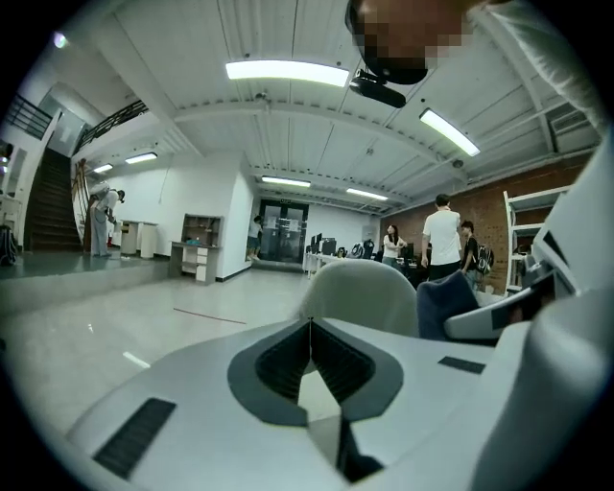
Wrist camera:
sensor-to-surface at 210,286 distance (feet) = 7.3
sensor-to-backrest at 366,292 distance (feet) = 1.1
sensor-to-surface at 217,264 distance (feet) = 8.5
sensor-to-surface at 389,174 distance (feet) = 9.9
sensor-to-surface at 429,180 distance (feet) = 9.0
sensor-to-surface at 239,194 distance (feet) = 9.8
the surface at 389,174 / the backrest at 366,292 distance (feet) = 12.4
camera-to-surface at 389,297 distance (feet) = 1.1
